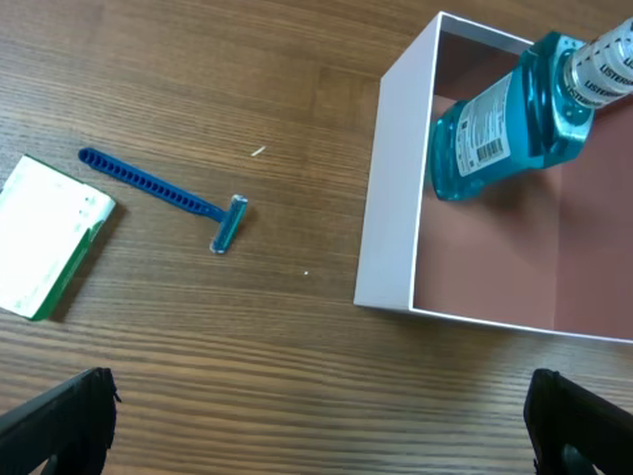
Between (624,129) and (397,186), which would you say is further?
(624,129)

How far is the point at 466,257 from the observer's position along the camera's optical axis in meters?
0.354

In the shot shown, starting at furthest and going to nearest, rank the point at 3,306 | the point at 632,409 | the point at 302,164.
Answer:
the point at 632,409, the point at 302,164, the point at 3,306

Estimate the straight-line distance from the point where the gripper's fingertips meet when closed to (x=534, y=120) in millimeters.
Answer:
220

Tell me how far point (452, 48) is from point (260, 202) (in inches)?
6.91

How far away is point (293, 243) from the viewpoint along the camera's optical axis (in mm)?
321

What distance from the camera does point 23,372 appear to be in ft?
0.880

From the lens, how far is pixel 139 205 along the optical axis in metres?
0.298

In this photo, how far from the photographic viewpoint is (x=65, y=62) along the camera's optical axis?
11.70 inches

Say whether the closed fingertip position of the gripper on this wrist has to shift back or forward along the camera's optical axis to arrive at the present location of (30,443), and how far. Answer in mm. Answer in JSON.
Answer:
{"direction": "back", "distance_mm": 26}

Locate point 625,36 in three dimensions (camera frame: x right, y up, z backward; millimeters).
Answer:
(141, 92, -192)

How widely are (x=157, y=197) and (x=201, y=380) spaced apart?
0.130 metres

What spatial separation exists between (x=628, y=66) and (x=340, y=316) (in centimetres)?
22.7

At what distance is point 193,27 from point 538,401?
1.097ft

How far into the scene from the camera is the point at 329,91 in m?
0.344

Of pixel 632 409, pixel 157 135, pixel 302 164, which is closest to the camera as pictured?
pixel 157 135

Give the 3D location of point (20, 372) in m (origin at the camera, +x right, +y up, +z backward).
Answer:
(-0.186, -0.085, -0.268)

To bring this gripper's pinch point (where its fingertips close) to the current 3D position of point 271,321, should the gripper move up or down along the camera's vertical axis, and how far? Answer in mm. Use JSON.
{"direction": "down", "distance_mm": 27}

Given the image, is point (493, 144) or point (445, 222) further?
point (445, 222)

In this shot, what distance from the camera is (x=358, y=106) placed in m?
0.349

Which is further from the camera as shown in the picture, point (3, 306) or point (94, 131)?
point (94, 131)

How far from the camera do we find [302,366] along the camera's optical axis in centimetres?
31.2

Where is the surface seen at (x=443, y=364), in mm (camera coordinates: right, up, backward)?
(102, -102, -339)

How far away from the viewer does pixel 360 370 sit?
0.322 metres

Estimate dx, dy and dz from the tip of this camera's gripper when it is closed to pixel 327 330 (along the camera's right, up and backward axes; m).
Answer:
(0.008, -0.035, -0.224)

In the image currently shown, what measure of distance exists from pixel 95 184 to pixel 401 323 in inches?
9.63

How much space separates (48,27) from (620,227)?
444mm
